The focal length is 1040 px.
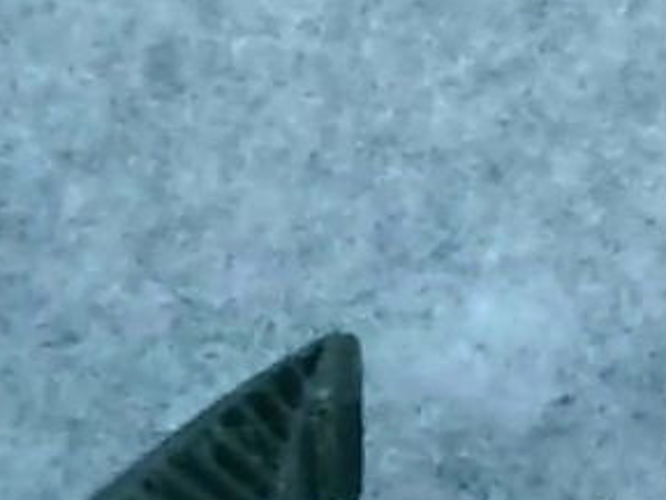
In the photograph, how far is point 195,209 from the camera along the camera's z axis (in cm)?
13.8

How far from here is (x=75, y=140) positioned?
0.460 feet

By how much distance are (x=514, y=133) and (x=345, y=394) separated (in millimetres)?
41

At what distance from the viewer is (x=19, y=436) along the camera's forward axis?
145 mm

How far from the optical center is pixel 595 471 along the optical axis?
0.133 meters

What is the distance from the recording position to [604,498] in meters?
0.133

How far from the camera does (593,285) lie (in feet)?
0.429

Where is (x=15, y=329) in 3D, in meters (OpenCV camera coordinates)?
(-0.041, 0.010, 0.144)

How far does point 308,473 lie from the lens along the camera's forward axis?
0.359 feet

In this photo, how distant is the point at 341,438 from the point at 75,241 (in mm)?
50

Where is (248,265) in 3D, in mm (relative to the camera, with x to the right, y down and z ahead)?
(-11, 2, 138)

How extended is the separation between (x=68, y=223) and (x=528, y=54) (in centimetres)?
6.4

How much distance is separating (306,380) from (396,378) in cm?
2.4

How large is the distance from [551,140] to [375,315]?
32 mm

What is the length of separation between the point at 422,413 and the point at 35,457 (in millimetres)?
51

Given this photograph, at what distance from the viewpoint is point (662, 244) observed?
0.129 meters

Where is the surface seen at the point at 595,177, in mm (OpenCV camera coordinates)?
(33, -9, 129)

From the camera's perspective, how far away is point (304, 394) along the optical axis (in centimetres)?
11.3
